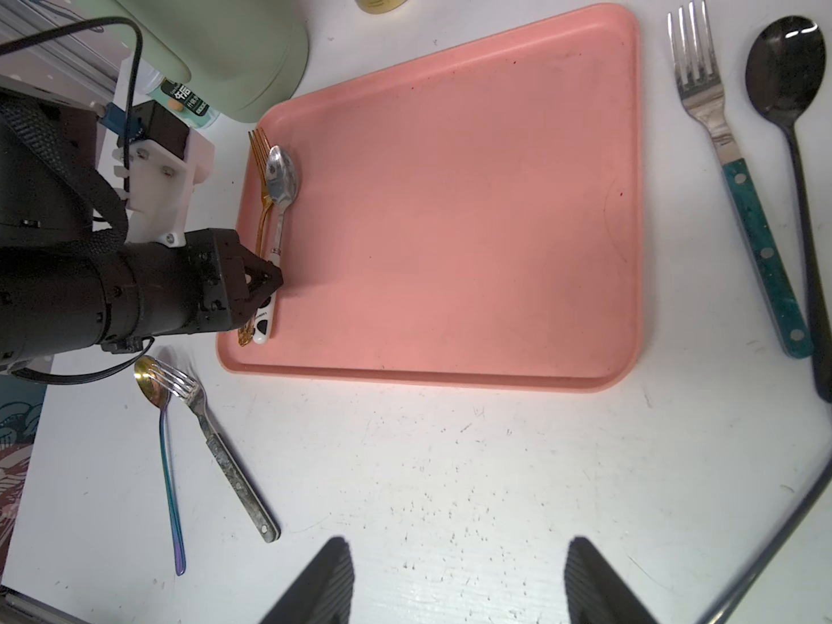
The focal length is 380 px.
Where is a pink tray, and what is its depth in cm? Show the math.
Location: (461, 248)
Edges: (429, 383), (431, 54)
Size in the image = sqrt((431 - 429)^2 + (383 - 54)^2) = 329 px
Real size: about 27.4 cm
Distance from the camera = focal length * real size / size in the image = 380 * 27.4 / 329 = 31.6 cm
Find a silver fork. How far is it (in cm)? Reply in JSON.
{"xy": [186, 389], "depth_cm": 39.7}
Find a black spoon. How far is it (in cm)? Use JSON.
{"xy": [784, 72], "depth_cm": 22.8}
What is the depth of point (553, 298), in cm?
27.1
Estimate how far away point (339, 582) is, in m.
0.086
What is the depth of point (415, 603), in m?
0.271
